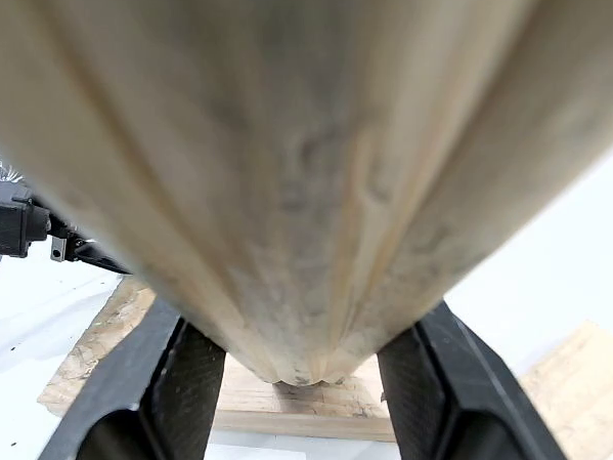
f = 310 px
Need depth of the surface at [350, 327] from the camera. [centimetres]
6.6 centimetres

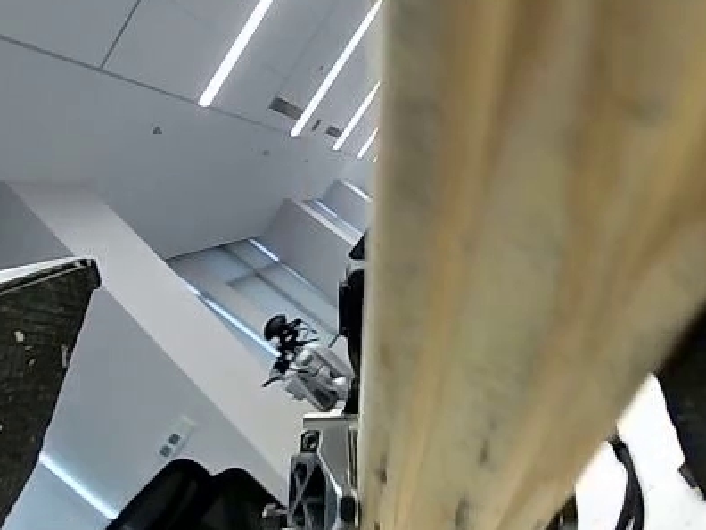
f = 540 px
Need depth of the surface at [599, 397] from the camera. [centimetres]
8.0 centimetres

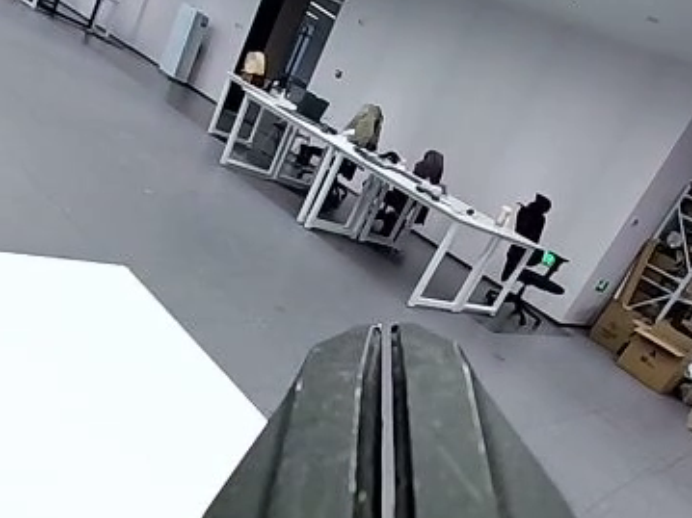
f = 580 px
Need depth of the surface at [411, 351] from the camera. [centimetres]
7.9 centimetres

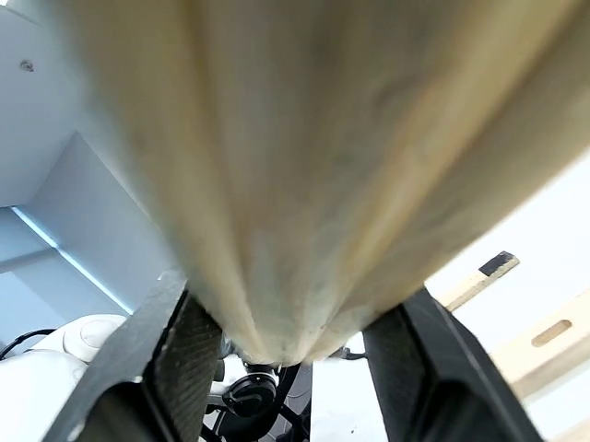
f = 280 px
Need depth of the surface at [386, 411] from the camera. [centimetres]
7.2 centimetres

